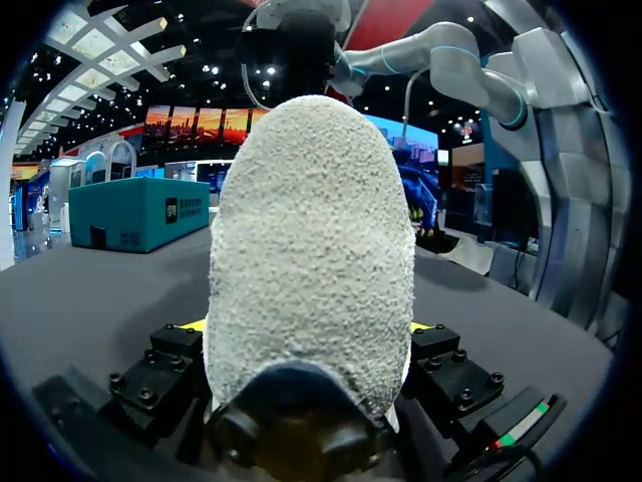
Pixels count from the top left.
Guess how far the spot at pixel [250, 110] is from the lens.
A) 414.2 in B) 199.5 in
B) 199.5 in

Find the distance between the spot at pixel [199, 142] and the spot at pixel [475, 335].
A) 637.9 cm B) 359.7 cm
A) 637.9 cm

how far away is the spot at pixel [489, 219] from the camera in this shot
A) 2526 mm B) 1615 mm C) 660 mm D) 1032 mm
B) 1615 mm

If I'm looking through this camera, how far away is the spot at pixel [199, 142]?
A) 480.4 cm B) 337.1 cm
A) 480.4 cm

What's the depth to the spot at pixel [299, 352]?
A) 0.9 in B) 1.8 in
B) 1.8 in

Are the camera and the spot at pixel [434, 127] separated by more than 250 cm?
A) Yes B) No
A) Yes

